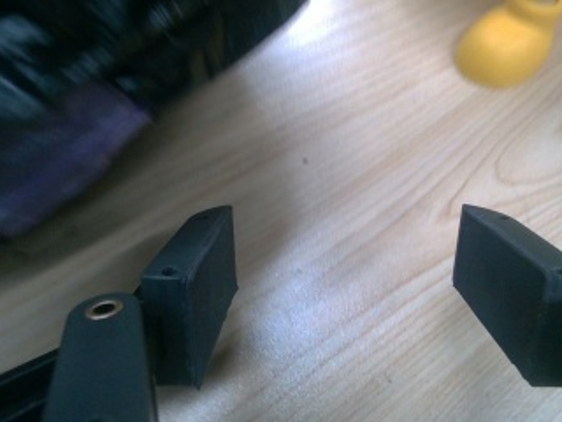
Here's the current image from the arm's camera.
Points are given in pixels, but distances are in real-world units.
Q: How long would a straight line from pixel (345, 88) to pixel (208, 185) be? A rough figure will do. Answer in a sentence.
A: Measured in 3D, the distance from pixel (345, 88) to pixel (208, 185) is 76 mm.
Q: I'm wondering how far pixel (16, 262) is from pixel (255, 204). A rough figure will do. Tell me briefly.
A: Pixel (255, 204) and pixel (16, 262) sit about 85 mm from each other.
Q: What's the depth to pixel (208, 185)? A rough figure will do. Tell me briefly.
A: Measured from the camera, pixel (208, 185) is 150 mm away.
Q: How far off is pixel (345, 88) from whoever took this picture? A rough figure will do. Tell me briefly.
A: Pixel (345, 88) appears at a camera distance of 170 mm.
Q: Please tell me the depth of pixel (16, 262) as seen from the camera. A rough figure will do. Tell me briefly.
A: From the lens, pixel (16, 262) is about 138 mm away.
